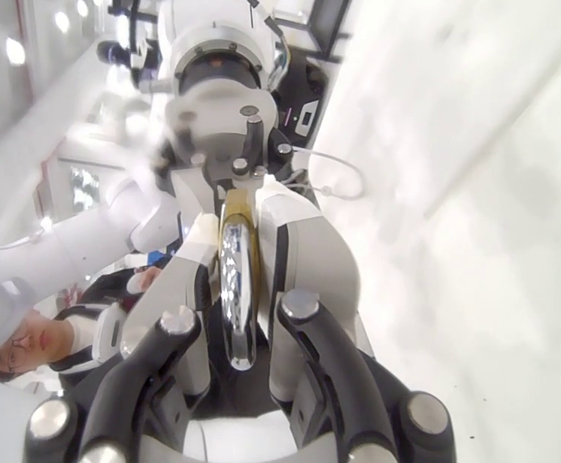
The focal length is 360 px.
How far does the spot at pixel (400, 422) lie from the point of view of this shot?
~2.9 inches
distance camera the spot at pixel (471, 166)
~10.3 inches
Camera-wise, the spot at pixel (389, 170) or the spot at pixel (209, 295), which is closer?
the spot at pixel (209, 295)
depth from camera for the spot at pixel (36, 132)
~168.4 inches
